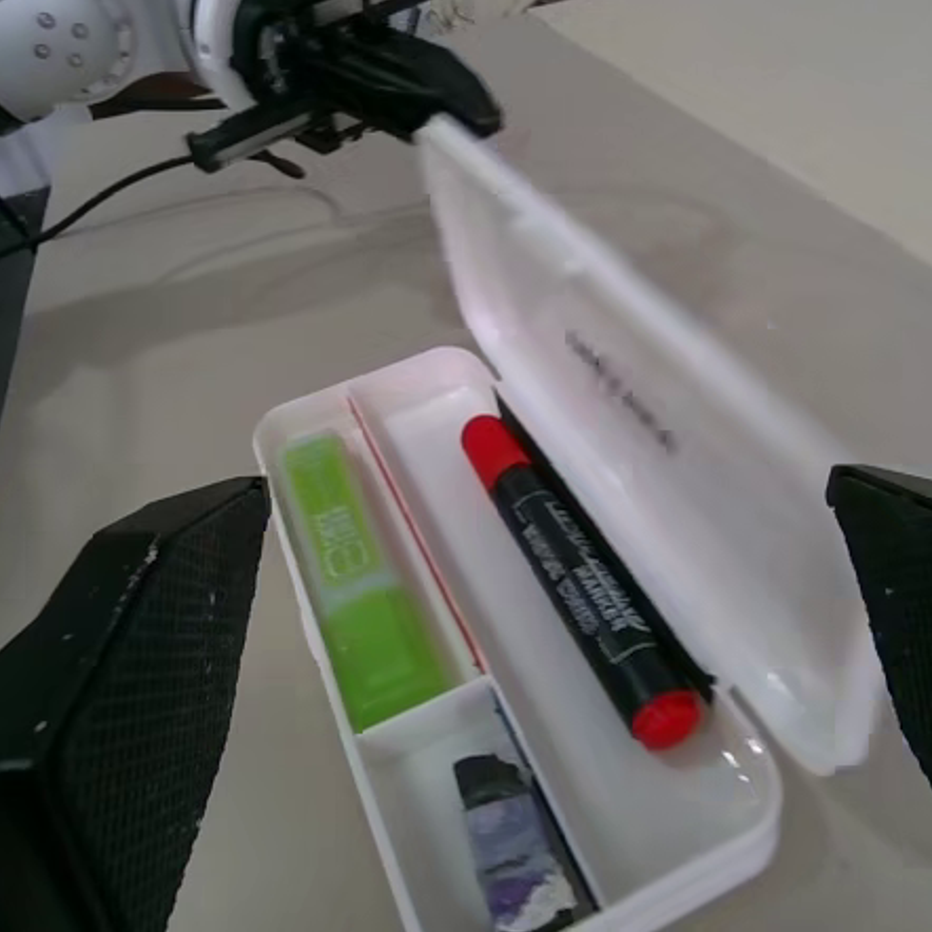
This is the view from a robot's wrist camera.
1. 3.9 cm wide hole, the red marker at (650, 692) pass or not
Write 1 for yes and 0 for no.
1
2. To grasp the green highlighter at (382, 652), what opening width is needed? Tell me briefly.
Maybe 2.2 cm.
